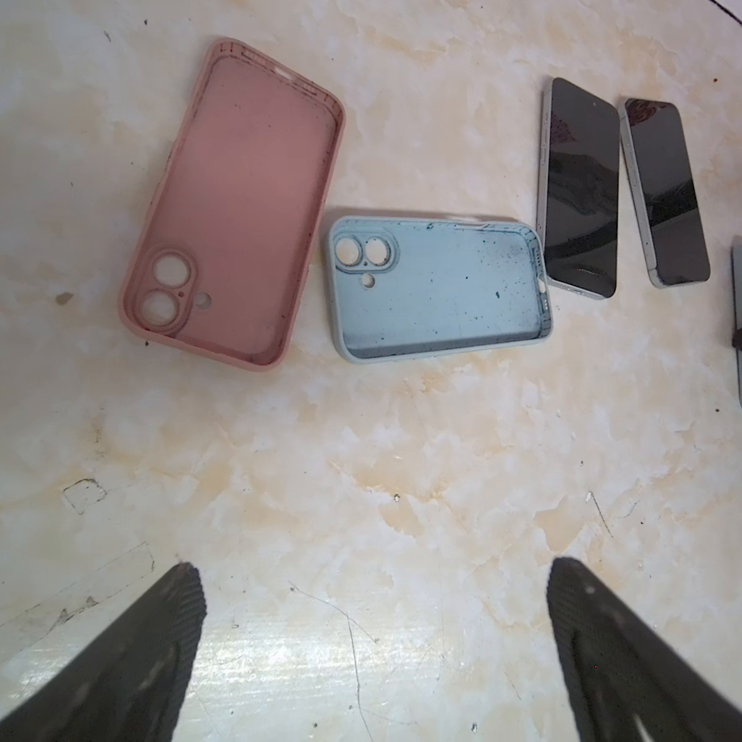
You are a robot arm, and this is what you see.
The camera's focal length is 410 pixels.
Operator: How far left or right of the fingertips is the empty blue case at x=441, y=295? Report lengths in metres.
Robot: 0.044 m to the right.
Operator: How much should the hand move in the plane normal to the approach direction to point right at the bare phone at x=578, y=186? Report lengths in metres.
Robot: 0.152 m to the right; 0.054 m up.
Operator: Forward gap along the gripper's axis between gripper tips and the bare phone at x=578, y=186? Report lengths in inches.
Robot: 10.0 in.
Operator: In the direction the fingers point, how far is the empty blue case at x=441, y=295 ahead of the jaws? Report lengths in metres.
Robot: 0.175 m.
